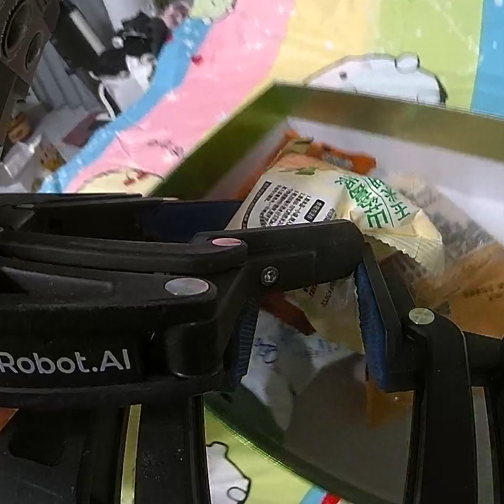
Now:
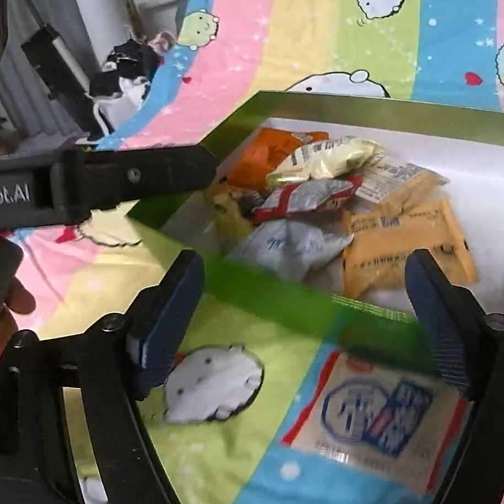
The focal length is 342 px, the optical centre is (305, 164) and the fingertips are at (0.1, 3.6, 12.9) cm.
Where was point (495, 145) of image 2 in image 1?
out of view
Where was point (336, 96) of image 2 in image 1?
[377, 99]
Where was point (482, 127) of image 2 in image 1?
out of view
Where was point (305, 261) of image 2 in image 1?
[315, 364]
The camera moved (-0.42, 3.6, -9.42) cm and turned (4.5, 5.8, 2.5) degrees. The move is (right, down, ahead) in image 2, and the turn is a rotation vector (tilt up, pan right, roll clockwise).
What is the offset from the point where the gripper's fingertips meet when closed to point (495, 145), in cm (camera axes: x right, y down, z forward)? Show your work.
In image 1: out of view, so can't triangulate
Depth by eye ≈ 26.6 cm
Right of the camera ≈ 16.6 cm
Down from the camera ≈ -1.7 cm
Offset = (right, down, depth) − fingertips = (16.6, -1.7, 26.6) − (0.1, 3.6, 12.9) = (16.5, -5.3, 13.7) cm
Between the fingers? no
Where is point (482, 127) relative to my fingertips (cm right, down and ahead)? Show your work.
In image 1: out of view, so can't triangulate
Depth by eye ≈ 26.3 cm
Right of the camera ≈ 15.1 cm
Down from the camera ≈ -3.2 cm
Offset = (right, down, depth) − fingertips = (15.1, -3.2, 26.3) − (0.1, 3.6, 12.9) = (15.0, -6.8, 13.4) cm
Between the fingers? no
